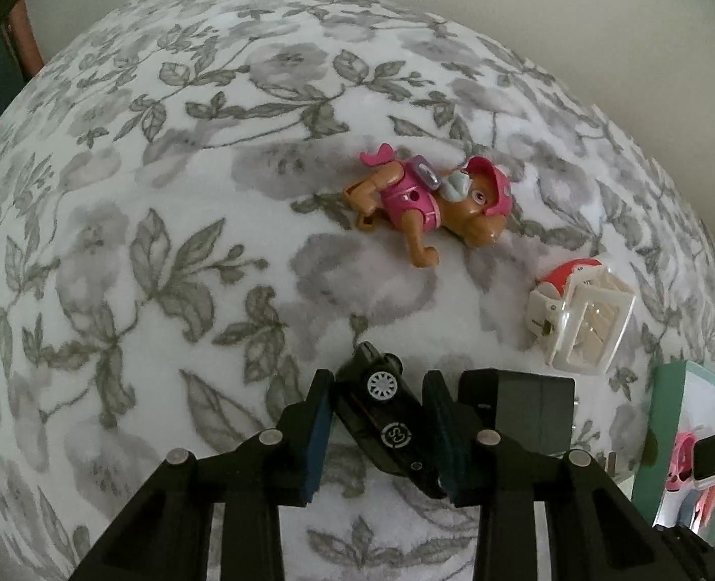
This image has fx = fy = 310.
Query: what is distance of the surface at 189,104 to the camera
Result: 166 millimeters
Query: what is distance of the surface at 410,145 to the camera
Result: 154 millimeters
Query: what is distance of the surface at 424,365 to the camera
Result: 135 millimeters
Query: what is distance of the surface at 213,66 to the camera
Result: 180 millimeters
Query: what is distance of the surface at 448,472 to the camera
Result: 73 millimeters
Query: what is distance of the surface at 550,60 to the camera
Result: 244 millimeters
